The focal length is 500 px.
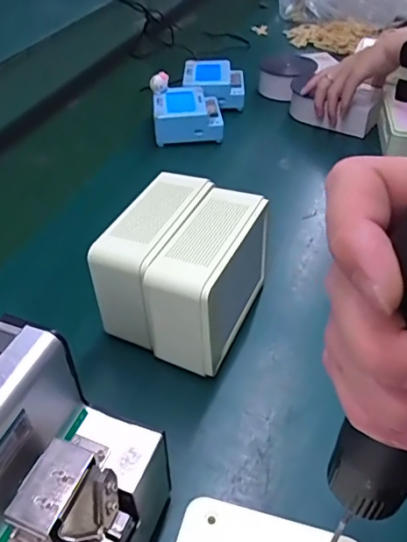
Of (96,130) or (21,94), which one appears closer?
(96,130)

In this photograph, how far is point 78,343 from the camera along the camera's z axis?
0.46m

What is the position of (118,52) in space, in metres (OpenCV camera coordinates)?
(-0.184, -0.477, 1.089)

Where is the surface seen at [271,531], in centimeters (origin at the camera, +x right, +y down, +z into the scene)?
(3.8, 14.6, 28.5)

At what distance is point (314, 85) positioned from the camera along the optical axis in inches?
28.77

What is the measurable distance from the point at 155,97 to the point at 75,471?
59.1 cm

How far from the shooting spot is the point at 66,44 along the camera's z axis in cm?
107.1

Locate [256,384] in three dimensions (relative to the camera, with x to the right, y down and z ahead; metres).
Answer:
(0.045, 0.096, 0.427)

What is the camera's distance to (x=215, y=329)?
392 mm

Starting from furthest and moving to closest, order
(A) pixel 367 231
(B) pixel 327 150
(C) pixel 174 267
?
(B) pixel 327 150, (C) pixel 174 267, (A) pixel 367 231

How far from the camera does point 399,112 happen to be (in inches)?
27.15

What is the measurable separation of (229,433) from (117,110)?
0.60 m

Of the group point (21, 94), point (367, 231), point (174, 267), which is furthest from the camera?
point (21, 94)

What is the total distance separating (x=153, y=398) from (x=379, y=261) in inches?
12.03

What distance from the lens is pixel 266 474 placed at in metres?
0.37

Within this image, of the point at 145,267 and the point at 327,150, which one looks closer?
the point at 145,267

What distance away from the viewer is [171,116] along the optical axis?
2.288 ft

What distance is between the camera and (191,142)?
28.39 inches

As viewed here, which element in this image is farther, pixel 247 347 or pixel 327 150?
pixel 327 150

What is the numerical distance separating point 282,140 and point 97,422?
0.59 meters

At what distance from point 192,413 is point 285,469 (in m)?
0.08

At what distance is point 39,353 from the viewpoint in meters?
0.27

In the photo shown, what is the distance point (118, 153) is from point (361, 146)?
0.35 metres
